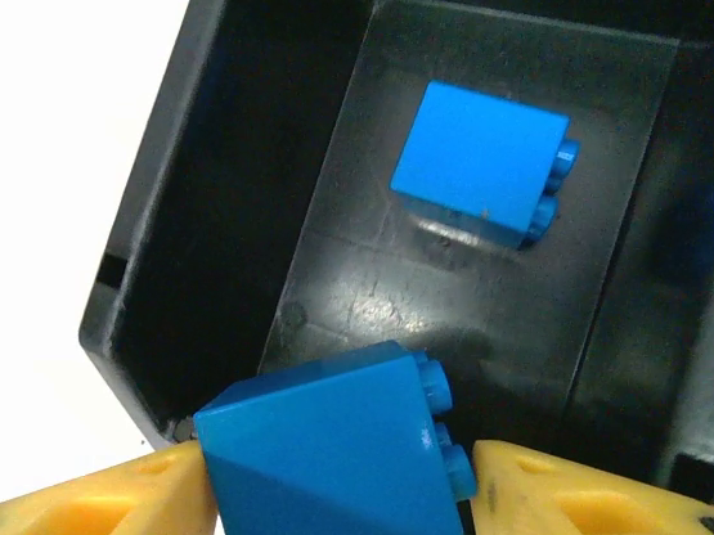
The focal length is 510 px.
Roughly how far is pixel <225, 311> from pixel <540, 335> in the actual scene? I need it in centimetres. Leave out the unit.
9.5
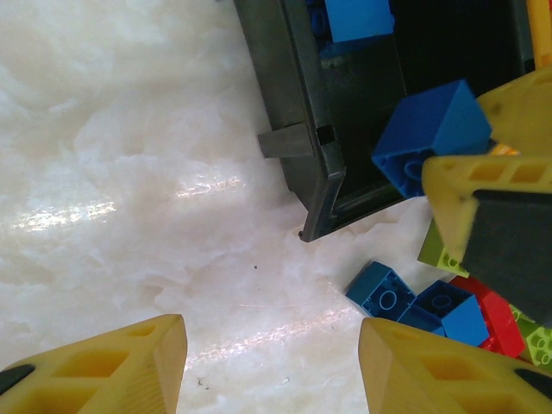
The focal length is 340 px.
Roughly how far is pixel <446, 327> from pixel <380, 216> in the actual scene? I need it in centimetres. Leave out the unit.
8.5
